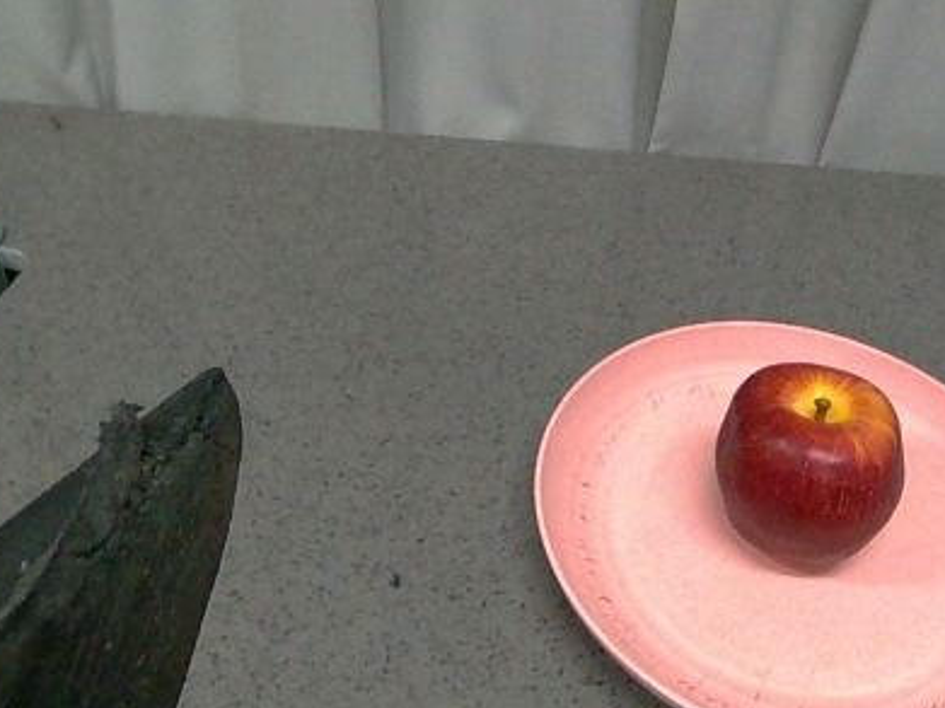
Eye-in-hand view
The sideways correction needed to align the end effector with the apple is 9 cm right.
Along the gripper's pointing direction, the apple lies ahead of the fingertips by 20 cm.
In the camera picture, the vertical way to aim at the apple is down.
